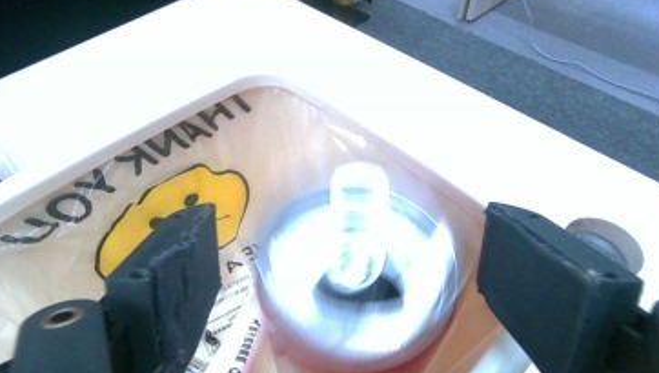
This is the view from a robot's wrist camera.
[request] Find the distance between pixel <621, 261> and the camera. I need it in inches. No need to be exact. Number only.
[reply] 11
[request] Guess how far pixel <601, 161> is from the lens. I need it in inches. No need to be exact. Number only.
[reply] 13
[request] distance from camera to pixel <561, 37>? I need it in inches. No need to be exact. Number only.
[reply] 61
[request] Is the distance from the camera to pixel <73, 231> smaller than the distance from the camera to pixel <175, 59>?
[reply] Yes.
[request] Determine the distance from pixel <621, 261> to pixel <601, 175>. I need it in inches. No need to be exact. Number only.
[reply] 3
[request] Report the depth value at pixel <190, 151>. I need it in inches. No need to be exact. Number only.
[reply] 7
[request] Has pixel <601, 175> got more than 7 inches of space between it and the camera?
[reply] Yes.
